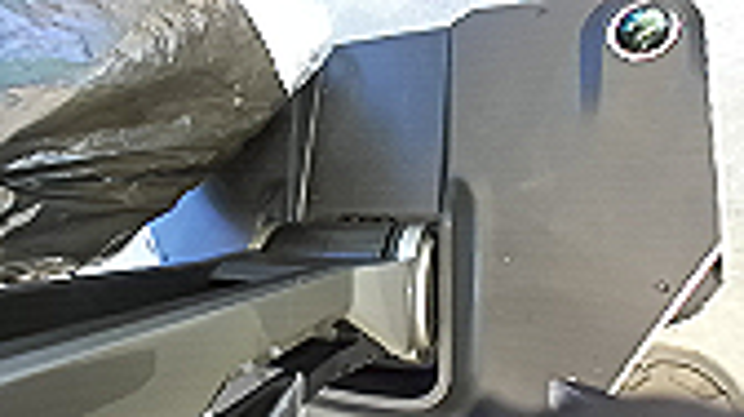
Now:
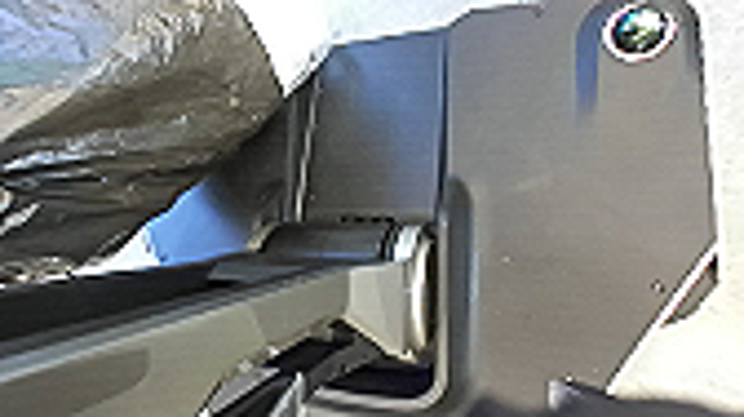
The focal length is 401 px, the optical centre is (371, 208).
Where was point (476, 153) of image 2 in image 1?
[478, 152]
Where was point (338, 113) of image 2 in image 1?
[340, 112]
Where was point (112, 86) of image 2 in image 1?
[116, 86]
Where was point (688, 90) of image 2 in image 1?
[693, 90]
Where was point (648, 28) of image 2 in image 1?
[652, 28]
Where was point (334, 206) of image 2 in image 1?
[336, 206]
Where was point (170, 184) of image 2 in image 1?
[172, 184]
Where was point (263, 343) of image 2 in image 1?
[267, 343]
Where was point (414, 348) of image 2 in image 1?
[418, 348]
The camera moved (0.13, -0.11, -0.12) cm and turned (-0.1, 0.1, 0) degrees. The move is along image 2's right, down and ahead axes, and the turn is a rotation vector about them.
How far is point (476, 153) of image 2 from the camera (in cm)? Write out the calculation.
Same point in image 1: (478, 152)
Lens distortion: small
Without the rotation = (478, 152) rotated by (0.1, -0.1, 0) degrees = (477, 151)
Disparity in y = 151 − 153 = -2 px, too small to triangulate
Depth ≈ 40.7 cm
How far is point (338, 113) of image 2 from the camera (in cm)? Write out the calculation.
Same point in image 1: (340, 112)
Lens distortion: small
Without the rotation = (340, 112) rotated by (0.1, -0.1, 0) degrees = (339, 111)
Disparity in y = 111 − 113 = -2 px, too small to triangulate
Depth ≈ 51.0 cm
